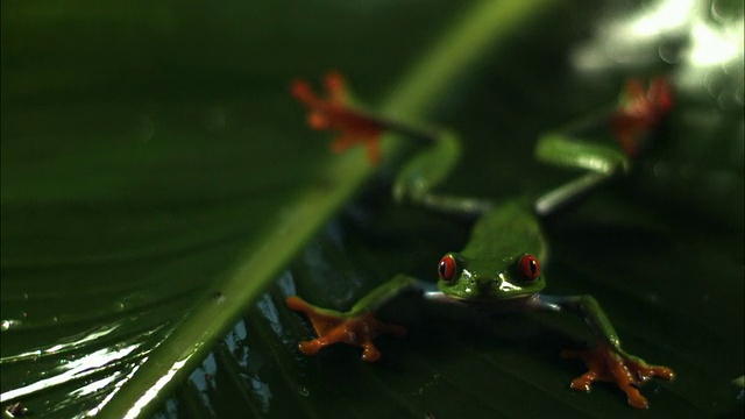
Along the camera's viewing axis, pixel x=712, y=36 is 24.2 cm out.
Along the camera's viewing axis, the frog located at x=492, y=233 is 21.7 cm out.
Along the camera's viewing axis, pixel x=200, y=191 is 23.2 cm out.
